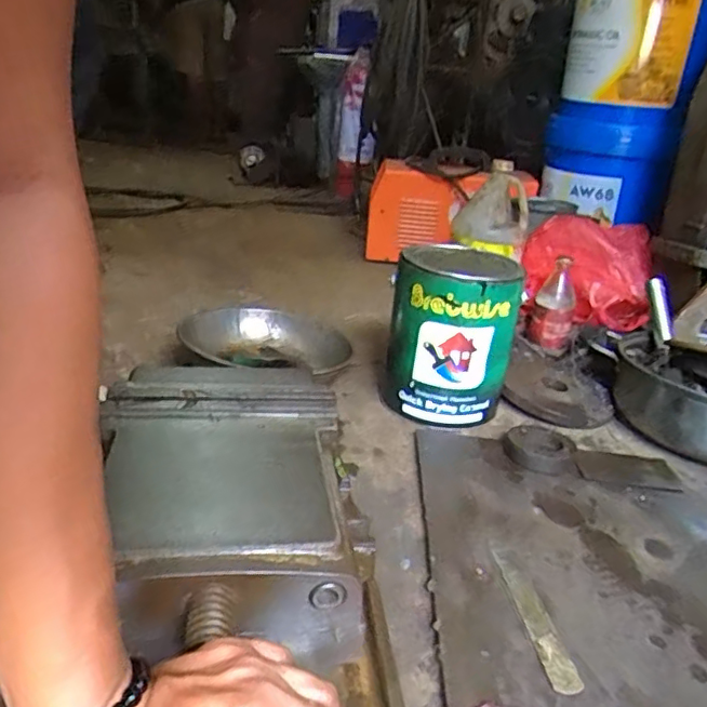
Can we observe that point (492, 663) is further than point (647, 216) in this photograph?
No

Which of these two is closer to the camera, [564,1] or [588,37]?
[588,37]

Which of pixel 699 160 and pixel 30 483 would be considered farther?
pixel 699 160

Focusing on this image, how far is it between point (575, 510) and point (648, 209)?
100.5cm

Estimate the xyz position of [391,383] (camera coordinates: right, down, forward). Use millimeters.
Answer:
(54, 42, 899)

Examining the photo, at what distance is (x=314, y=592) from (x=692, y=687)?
1.012ft

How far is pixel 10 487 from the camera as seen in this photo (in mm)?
230

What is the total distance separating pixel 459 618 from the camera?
1.699ft

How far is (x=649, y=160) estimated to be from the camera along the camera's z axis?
153.1 centimetres

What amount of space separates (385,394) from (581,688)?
1.625 ft

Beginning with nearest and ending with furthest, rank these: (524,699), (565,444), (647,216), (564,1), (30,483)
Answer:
(30,483)
(524,699)
(565,444)
(647,216)
(564,1)

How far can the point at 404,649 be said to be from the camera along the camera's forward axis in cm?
50.5

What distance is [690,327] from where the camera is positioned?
3.525 feet

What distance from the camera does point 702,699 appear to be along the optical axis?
470mm

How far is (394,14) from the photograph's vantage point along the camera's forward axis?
1.946m

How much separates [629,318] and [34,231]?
116.4cm

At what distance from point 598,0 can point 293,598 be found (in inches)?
71.05

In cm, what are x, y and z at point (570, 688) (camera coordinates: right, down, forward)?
(15.7, 24.3, 46.5)

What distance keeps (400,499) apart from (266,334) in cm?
45.7

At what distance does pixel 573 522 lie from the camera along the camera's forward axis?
26.22 inches

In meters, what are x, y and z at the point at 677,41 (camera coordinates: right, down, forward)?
(0.826, -0.796, 1.636)

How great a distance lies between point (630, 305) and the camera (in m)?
1.220

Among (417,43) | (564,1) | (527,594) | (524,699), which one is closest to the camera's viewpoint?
(524,699)
